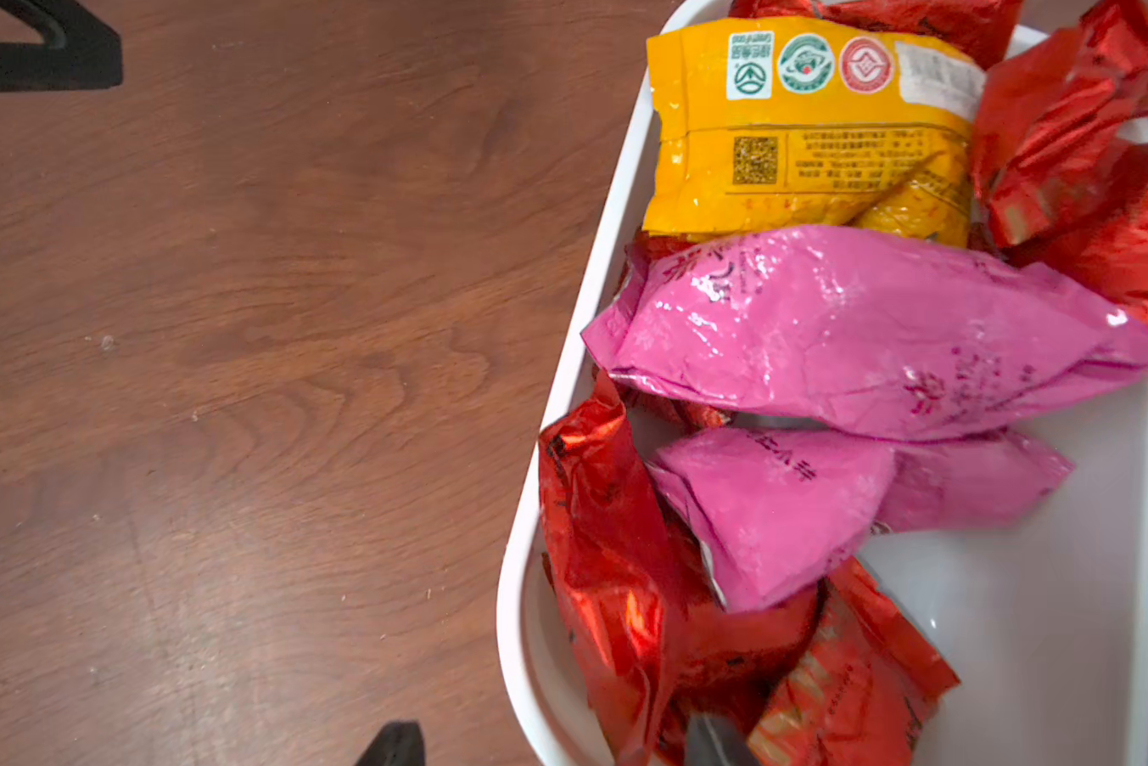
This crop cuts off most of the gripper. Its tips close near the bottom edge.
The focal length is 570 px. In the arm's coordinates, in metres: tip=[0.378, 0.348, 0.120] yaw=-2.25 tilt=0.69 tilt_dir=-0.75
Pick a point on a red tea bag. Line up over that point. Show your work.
Red tea bag: pixel (854, 705)
Going straight down, the gripper lands at: (554, 703)
Error right in the picture ≈ 0.083 m
Error up in the picture ≈ -0.004 m
Picture right, in the arm's axes = (cos(yaw), sin(yaw)) = (cos(-2.25), sin(-2.25)) = (-0.628, -0.778)
Picture up, in the arm's axes = (-sin(yaw), cos(yaw)) = (0.778, -0.628)
Move = error right × picture right + error up × picture up = 0.083 × (-0.628, -0.778) + (-0.004) × (0.778, -0.628) = (-0.055, -0.062) m
Target = tip + move = (0.378, 0.348) + (-0.055, -0.062) = (0.323, 0.286) m
Distance to move = √((-0.055)² + (-0.062)²) = 0.083 m
Lined up already (within 0.02 m)? 0.083 ≥ 0.02, so no
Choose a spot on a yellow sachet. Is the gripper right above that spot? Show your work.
Yellow sachet: pixel (814, 117)
Going straight down, the gripper lands at: (554, 703)
Error right in the picture ≈ 0.070 m
Error up in the picture ≈ 0.145 m
Picture right, in the arm's axes = (cos(yaw), sin(yaw)) = (cos(-2.25), sin(-2.25)) = (-0.628, -0.778)
Picture up, in the arm's axes = (-sin(yaw), cos(yaw)) = (0.778, -0.628)
Move = error right × picture right + error up × picture up = 0.070 × (-0.628, -0.778) + 0.145 × (0.778, -0.628) = (0.069, -0.146) m
Target = tip + move = (0.378, 0.348) + (0.069, -0.146) = (0.447, 0.202) m
Distance to move = √(0.069² + (-0.146)²) = 0.161 m
Lined up (within 0.02 m)? 0.161 ≥ 0.02, so no
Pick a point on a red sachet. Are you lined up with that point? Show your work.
Red sachet: pixel (972, 19)
Going straight down, the gripper lands at: (554, 703)
Error right in the picture ≈ 0.120 m
Error up in the picture ≈ 0.178 m
Picture right, in the arm's axes = (cos(yaw), sin(yaw)) = (cos(-2.25), sin(-2.25)) = (-0.628, -0.778)
Picture up, in the arm's axes = (-sin(yaw), cos(yaw)) = (0.778, -0.628)
Move = error right × picture right + error up × picture up = 0.120 × (-0.628, -0.778) + 0.178 × (0.778, -0.628) = (0.063, -0.205) m
Target = tip + move = (0.378, 0.348) + (0.063, -0.205) = (0.441, 0.143) m
Distance to move = √(0.063² + (-0.205)²) = 0.214 m
Lined up (within 0.02 m)? 0.214 ≥ 0.02, so no
